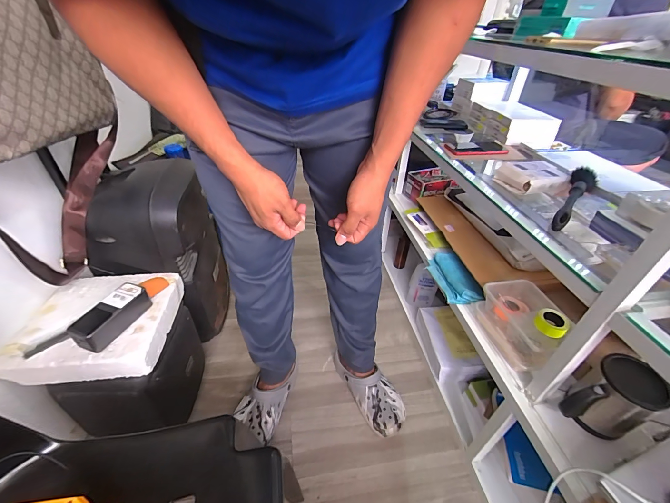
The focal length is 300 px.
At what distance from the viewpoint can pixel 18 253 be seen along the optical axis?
57.6 centimetres

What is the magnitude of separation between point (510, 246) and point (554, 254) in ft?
0.752

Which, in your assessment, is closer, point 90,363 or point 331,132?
point 331,132

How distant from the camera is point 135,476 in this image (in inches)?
14.25

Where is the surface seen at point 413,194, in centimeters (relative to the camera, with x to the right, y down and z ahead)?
(27.6, -20.1, 106.3)

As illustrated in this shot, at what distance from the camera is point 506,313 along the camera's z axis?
0.628 meters

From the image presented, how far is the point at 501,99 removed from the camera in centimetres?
104.2

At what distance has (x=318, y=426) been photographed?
77.8cm

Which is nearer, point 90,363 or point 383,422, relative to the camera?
point 90,363

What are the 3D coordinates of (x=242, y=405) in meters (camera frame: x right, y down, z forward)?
(-0.235, 0.390, 0.769)

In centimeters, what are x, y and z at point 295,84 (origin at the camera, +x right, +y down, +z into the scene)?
(-5.1, -21.5, 39.1)

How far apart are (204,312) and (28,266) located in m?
0.375

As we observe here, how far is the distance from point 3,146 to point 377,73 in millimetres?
556

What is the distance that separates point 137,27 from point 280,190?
22.7 cm

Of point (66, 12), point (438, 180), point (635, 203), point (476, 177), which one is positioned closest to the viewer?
point (66, 12)

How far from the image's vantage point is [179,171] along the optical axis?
0.737m

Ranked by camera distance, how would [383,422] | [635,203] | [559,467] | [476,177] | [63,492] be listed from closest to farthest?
[63,492], [559,467], [635,203], [383,422], [476,177]

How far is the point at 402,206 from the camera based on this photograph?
41.66 inches

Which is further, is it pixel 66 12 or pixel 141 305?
pixel 141 305

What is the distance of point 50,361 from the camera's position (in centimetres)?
52.9

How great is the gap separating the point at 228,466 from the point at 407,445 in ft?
1.833

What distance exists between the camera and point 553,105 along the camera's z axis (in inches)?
43.05

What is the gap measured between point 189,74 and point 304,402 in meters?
0.781
